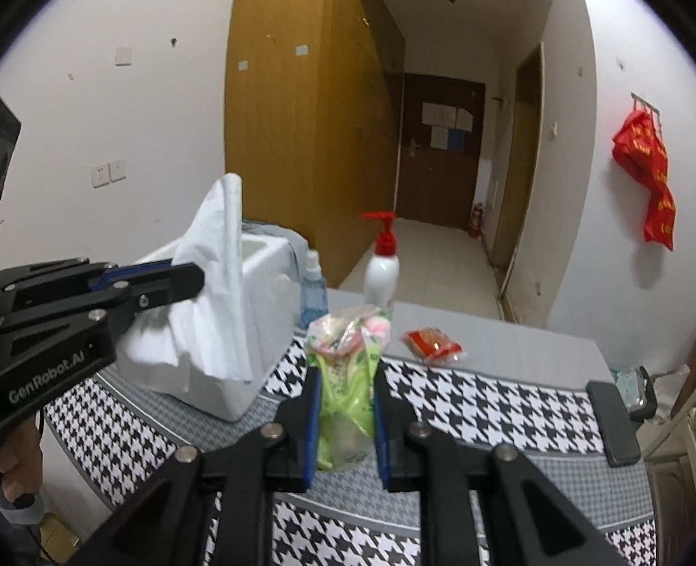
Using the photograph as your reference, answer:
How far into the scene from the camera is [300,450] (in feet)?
0.23

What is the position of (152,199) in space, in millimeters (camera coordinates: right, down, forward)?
(-890, -397, 1046)

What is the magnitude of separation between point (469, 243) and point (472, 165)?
1043 millimetres

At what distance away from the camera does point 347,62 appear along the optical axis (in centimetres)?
134.3

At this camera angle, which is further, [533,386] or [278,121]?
[278,121]

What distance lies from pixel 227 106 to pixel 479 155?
9.861ft

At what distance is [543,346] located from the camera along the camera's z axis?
1.372ft

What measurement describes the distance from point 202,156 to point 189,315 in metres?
1.52

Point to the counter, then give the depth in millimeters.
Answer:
[522, 404], 312 millimeters

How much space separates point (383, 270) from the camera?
0.34 meters

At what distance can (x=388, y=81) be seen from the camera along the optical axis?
2.31 metres

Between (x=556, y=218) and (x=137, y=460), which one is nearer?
(x=137, y=460)

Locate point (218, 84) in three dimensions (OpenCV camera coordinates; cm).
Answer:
(-70.6, -112.0, 118.8)

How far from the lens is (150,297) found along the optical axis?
0.10 meters

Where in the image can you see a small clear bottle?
(313, 283)

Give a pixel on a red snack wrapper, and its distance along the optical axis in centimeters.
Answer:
(430,344), 39.2 centimeters

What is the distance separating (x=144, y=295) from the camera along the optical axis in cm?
10.0

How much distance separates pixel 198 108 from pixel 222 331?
154.2cm

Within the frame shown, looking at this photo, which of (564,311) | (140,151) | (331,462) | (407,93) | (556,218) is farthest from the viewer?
(407,93)

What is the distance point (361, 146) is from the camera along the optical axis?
77.38 inches

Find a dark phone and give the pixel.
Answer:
[613,423]
